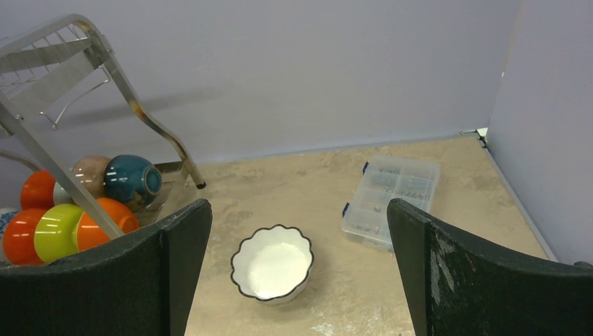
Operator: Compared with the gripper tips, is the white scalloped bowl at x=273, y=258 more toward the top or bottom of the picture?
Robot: bottom
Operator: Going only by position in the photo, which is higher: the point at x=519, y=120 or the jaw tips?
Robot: the point at x=519, y=120
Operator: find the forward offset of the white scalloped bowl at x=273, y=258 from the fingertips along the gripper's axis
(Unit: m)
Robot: 0.137 metres
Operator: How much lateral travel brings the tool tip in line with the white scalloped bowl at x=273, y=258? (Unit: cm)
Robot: 5.0 centimetres left
